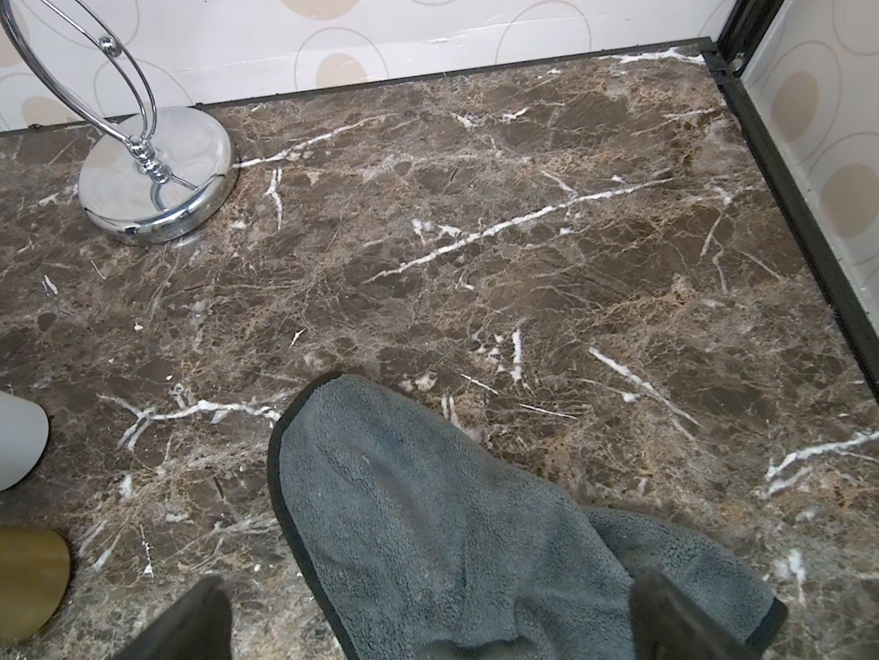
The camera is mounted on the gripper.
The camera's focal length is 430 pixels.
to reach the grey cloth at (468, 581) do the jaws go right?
yep
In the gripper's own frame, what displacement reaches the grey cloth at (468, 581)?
right by 2.1cm, then down by 13.4cm, then forward by 10.4cm
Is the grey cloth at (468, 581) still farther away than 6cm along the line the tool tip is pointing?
yep
